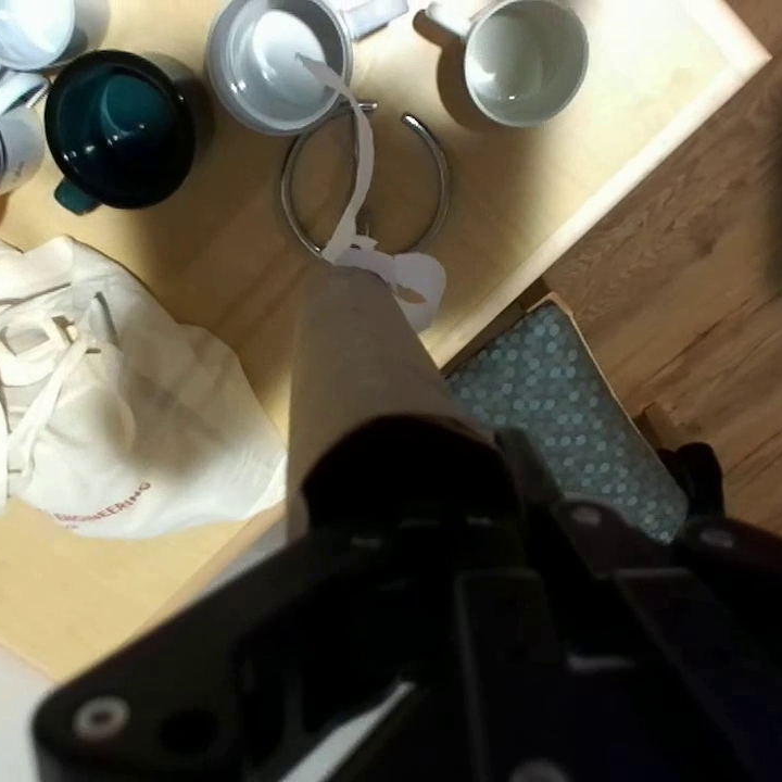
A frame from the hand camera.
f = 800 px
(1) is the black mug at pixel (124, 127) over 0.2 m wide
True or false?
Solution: False
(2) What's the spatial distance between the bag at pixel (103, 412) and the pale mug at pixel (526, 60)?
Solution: Around 0.391 m
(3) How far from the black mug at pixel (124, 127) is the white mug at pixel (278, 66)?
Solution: Around 0.140 m
